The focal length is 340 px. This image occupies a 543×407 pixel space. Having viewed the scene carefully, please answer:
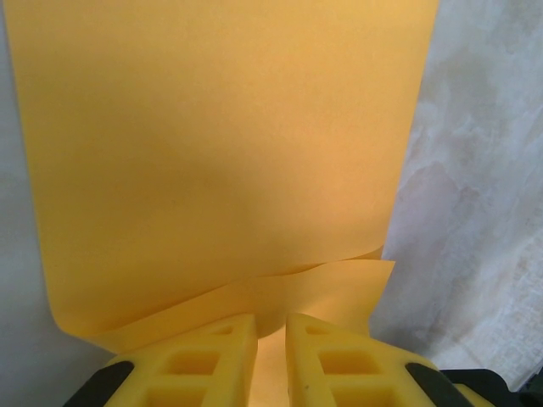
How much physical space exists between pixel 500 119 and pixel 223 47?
133 mm

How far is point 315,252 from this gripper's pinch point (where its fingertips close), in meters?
0.03

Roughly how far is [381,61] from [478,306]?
176 millimetres

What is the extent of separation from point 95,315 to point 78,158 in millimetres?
32

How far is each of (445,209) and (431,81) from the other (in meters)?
0.06

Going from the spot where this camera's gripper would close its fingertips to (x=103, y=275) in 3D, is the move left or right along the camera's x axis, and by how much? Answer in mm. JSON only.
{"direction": "left", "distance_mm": 33}

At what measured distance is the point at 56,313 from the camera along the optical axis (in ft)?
0.20

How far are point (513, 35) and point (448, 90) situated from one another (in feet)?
0.14

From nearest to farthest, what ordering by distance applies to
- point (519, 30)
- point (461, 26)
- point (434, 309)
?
point (461, 26)
point (519, 30)
point (434, 309)

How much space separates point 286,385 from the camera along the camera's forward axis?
110 millimetres

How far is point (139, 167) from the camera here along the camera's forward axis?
0.207 ft

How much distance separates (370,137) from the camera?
0.10 meters

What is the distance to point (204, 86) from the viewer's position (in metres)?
0.07

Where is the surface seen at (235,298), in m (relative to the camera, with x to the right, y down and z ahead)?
(-0.008, 0.024, 0.086)

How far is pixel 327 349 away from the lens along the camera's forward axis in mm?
70

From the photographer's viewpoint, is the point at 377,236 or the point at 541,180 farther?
the point at 541,180

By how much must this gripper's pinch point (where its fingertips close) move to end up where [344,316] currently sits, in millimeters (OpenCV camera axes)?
(27, 4, 23)

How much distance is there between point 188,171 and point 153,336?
0.127ft

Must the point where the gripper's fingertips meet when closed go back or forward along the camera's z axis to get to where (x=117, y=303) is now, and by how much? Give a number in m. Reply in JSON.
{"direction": "back", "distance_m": 0.025}

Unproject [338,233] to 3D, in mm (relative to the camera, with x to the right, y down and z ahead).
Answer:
(22, 8, 102)

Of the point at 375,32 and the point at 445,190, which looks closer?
the point at 375,32

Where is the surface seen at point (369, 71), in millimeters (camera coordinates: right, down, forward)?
(28, -36, 89)

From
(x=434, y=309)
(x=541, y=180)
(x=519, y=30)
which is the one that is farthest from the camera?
(x=541, y=180)

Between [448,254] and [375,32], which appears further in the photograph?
[448,254]

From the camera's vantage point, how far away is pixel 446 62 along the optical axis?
0.11 meters

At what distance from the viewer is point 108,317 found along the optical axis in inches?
2.71

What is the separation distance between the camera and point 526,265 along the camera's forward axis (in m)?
0.23
